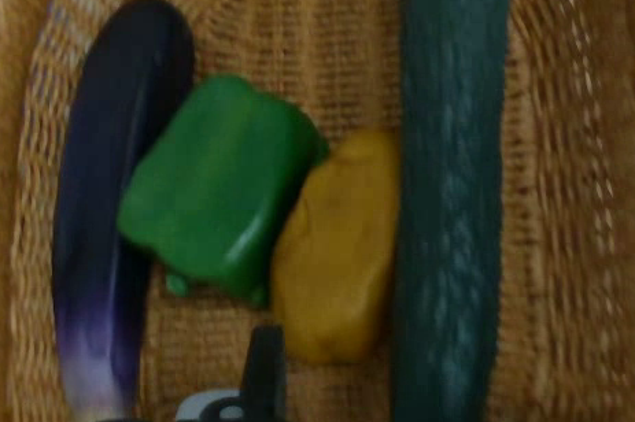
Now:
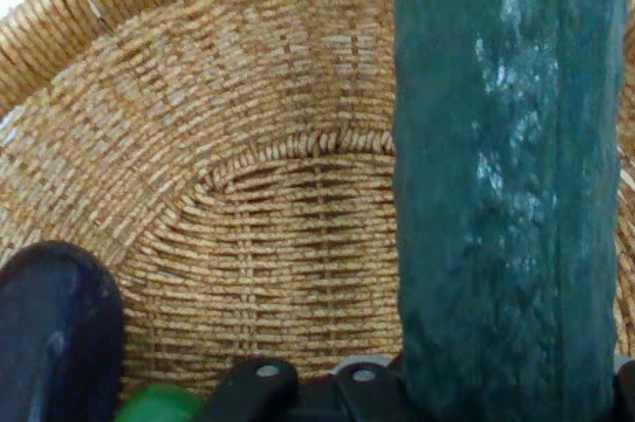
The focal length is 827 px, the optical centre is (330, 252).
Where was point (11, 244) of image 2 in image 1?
[112, 6]
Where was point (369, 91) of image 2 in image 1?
out of view
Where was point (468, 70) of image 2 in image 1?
out of view
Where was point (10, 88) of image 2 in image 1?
out of view
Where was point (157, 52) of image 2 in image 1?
out of view
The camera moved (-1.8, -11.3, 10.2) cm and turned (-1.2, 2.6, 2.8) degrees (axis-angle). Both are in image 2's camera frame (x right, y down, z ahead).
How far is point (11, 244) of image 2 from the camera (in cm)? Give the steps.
Same point in image 1: (112, 6)
Lens distortion: small
Without the rotation = (112, 6) rotated by (1.2, -2.6, -2.8) degrees = (57, -4)
Disparity in y = -4 - 244 = -248 px
Pixels from centre = -4 - 252 = -256 px
Depth = (focal length * move down - pixels from centre * move ahead) / disparity = (827 * (-11.3) - (-256) * 10.2) / (-248) = (-9345.1 - (-2611.2)) / (-248) = -6733.9 / (-248) = 27.2 cm
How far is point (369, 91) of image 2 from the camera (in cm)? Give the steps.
Same point in image 1: out of view, so can't triangulate
Depth ≈ 27.1 cm
